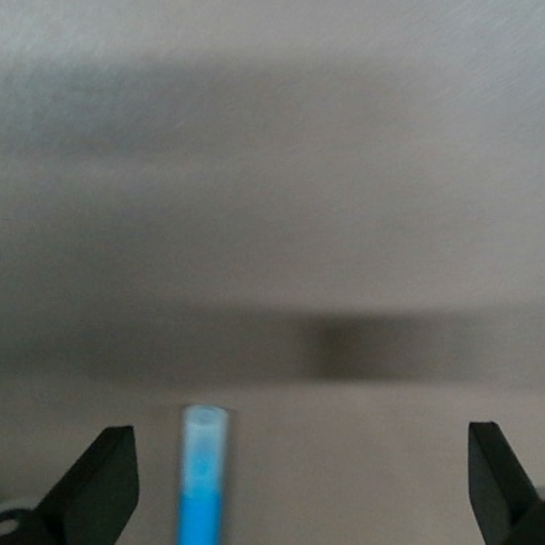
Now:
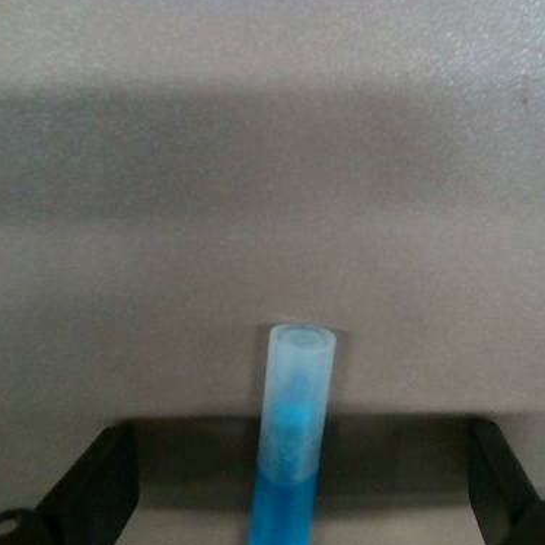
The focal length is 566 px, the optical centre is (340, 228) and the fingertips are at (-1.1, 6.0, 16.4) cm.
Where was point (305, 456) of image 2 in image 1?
[210, 486]
